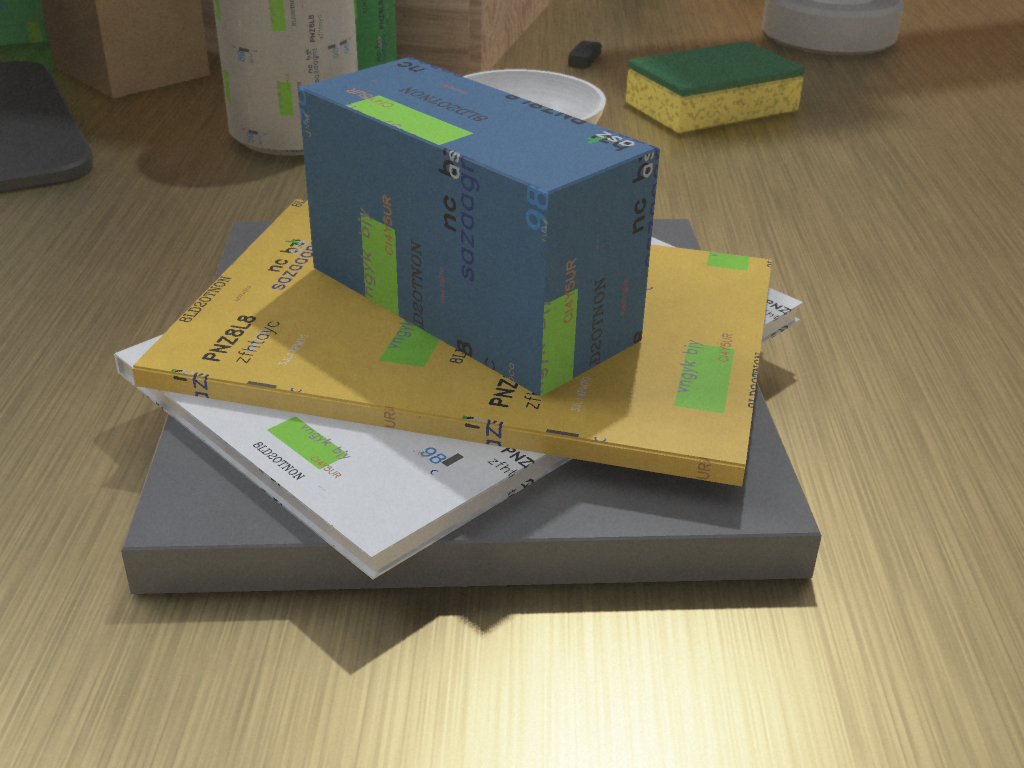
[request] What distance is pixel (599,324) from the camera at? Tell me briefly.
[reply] 43.9 cm or so.
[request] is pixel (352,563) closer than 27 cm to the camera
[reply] no
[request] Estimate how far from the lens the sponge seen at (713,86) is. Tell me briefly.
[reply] 76.1 cm.
